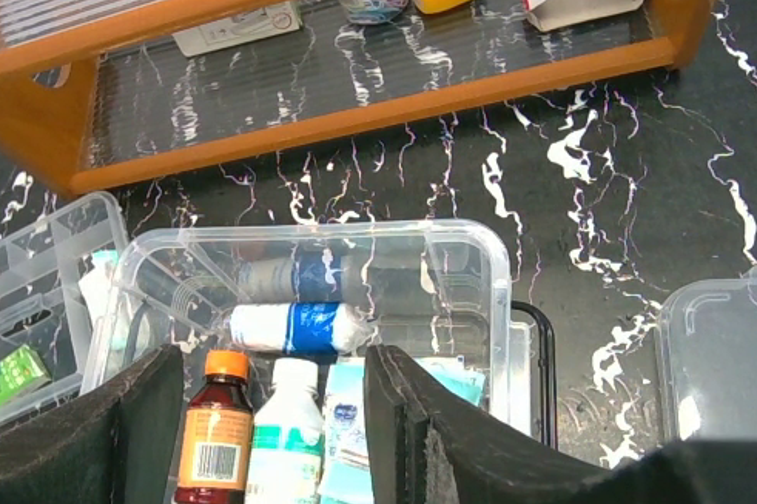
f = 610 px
Q1. An arrow in the image starts at the green packet @ (20, 373) and ends at the white bottle @ (289, 450). Ignoring vertical movement, which way does it point, left or right?
A1. right

Q2. Suppose the green packet @ (20, 373) stays put and the white bottle @ (289, 450) gets nudged away from it. Seen from the camera, does the white bottle @ (289, 450) slide left or right?
A2. right

